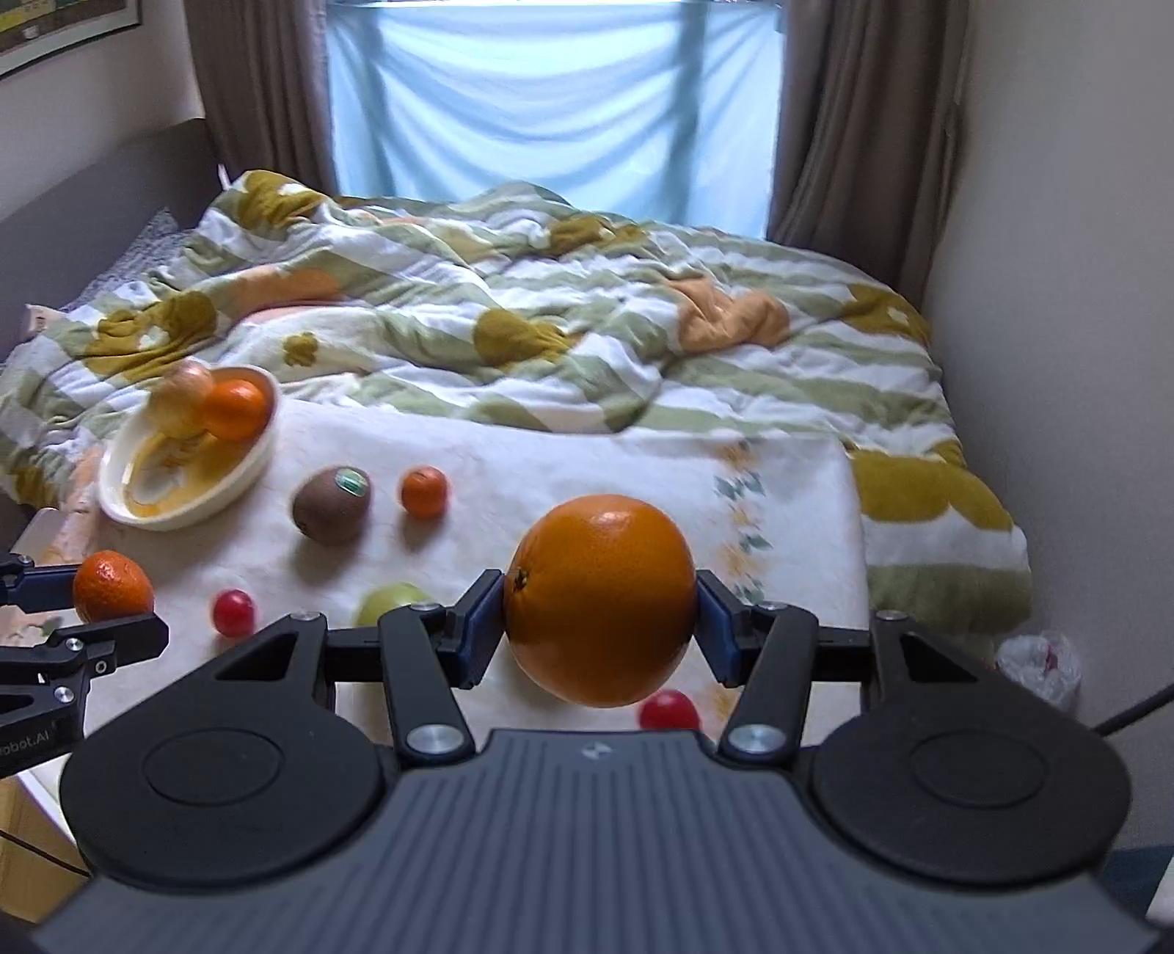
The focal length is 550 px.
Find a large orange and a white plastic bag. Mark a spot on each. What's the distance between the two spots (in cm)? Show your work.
Large orange: pixel (601, 588), depth ≈ 11.2 cm
White plastic bag: pixel (1041, 657), depth ≈ 50.1 cm
Offset in the image plane ≈ 64.1 cm
Depth offset = 50.1 − 11.2 = 38.9 cm
Straight-line distance = √(offset in the image plane² + depth offset²) = √(64.1² + 38.9²) = 75.0 cm
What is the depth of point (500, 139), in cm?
134.2
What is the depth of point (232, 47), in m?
0.980
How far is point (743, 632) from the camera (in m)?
0.098
